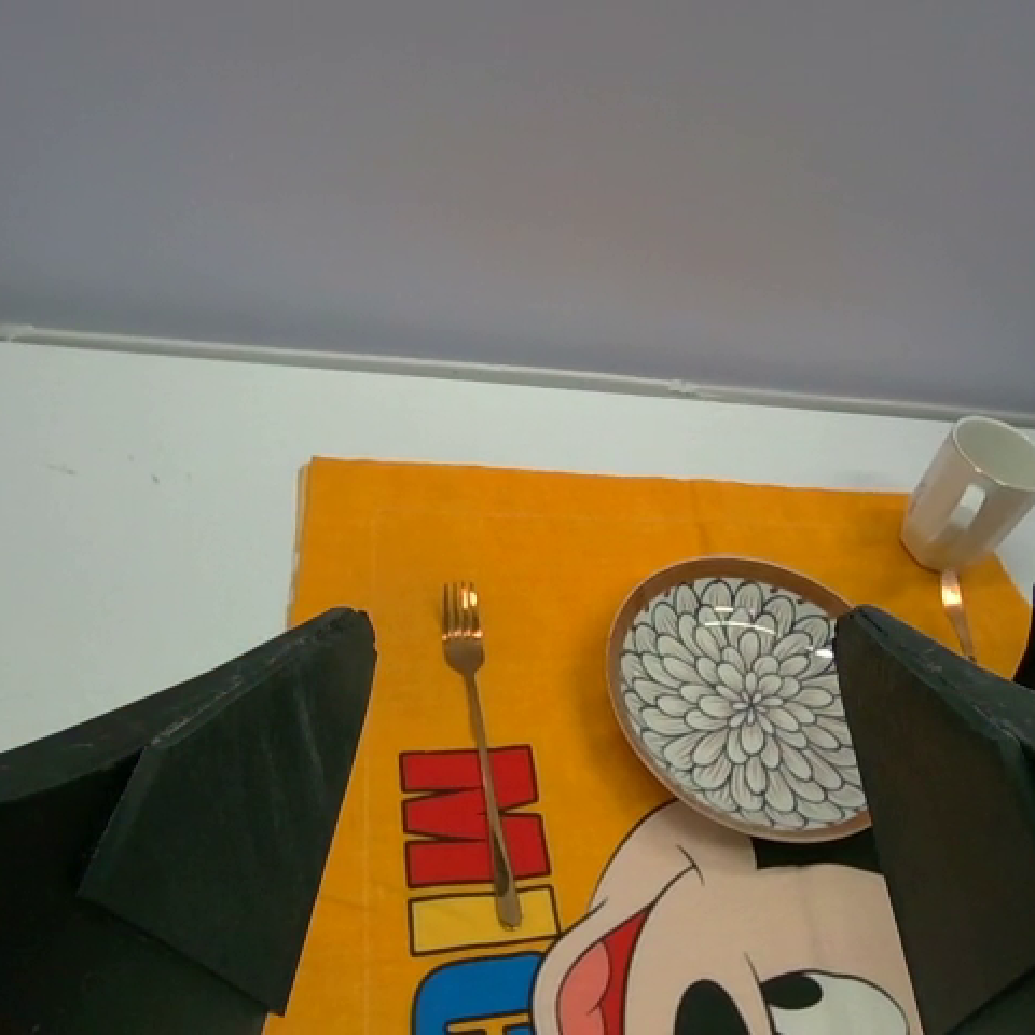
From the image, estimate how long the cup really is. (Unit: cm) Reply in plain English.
Tip to tip, the cup measures about 12.7 cm.

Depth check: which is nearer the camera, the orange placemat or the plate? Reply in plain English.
Of the orange placemat and the plate, the one in front from the camera's view is the orange placemat.

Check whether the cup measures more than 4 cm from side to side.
yep

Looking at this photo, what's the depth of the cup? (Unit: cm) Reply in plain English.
From the lens, the cup is about 60.6 cm away.

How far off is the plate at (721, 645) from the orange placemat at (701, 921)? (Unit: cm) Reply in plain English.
A straight line from the orange placemat at (701, 921) to the plate at (721, 645) would be 18.0 cm long.

